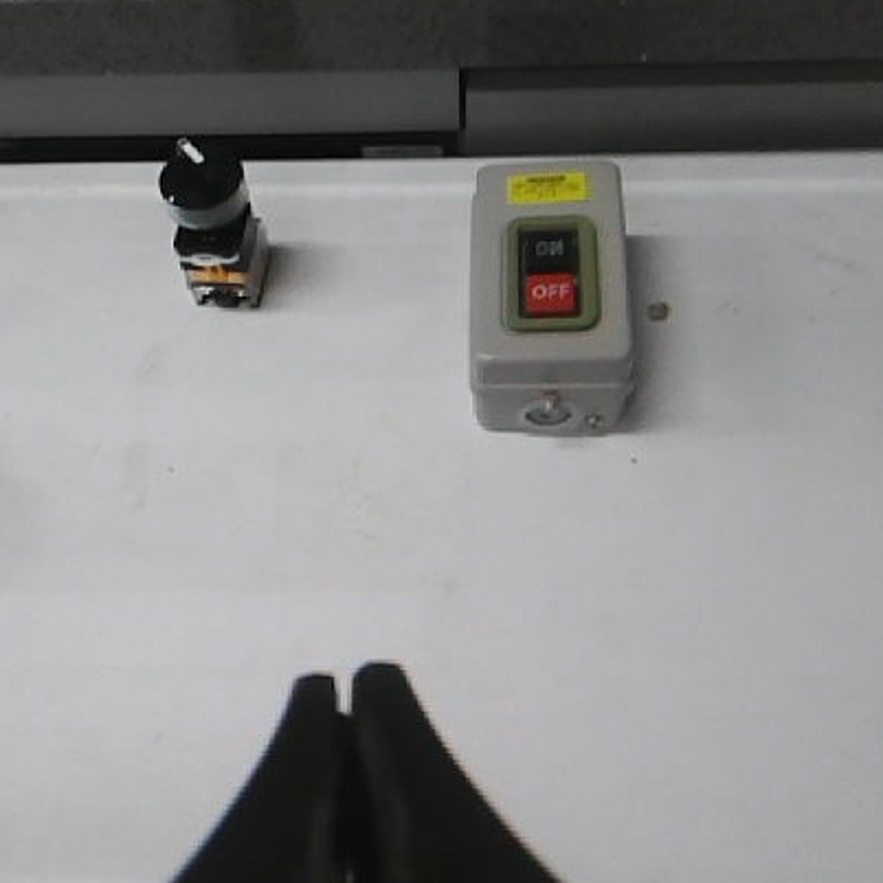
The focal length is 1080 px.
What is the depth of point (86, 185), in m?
0.524
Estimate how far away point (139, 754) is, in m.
0.375
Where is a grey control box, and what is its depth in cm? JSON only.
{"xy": [550, 306], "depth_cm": 38.9}
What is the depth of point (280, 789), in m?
0.087
